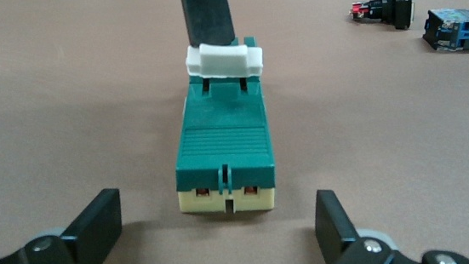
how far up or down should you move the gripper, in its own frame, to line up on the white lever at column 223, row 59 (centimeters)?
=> 7.4 cm up
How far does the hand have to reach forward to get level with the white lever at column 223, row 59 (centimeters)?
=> about 2.7 cm
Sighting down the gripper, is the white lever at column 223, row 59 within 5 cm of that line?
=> nope
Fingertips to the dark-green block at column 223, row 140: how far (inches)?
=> about 1.5 in
